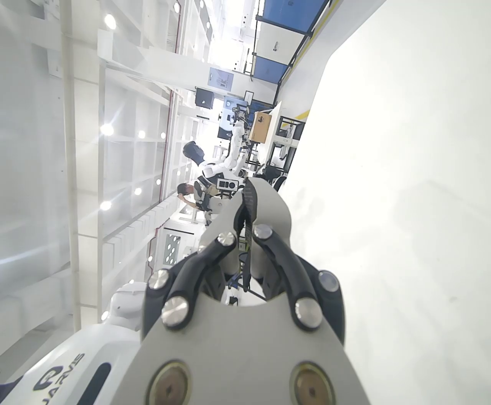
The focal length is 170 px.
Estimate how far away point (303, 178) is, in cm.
52.7
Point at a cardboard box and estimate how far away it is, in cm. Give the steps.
Pixel: (259, 128)
Endpoints: (256, 142), (263, 112)
Apparent span = √((263 - 256)² + (142 - 112)²) = 31 px
True span ≈ 30.4 cm
Depth = focal length · true span / apparent span = 170 · 30.4 / 31 = 166.7 cm
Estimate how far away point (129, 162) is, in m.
4.158
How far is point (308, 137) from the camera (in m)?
0.542
